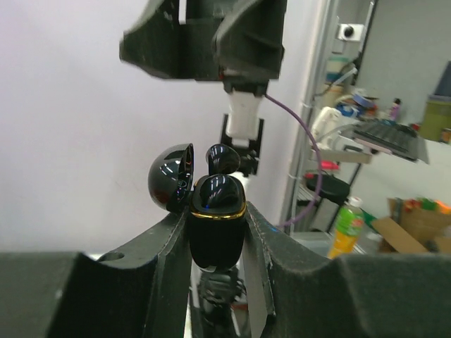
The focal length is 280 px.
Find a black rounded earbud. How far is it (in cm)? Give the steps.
Pixel: (223, 158)
Opposite edges: (206, 159), (240, 158)
Size in the image = √((240 - 206)² + (159 - 158)²) = 34 px
Physical size ≈ 1.8 cm
Distance from the camera = focal length · physical size / size in the image = 280 · 1.8 / 34 = 14.8 cm
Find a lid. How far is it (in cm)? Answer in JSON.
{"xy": [356, 202], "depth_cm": 75.0}
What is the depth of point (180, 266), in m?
0.089
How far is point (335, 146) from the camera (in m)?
0.905
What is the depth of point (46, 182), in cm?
71.6
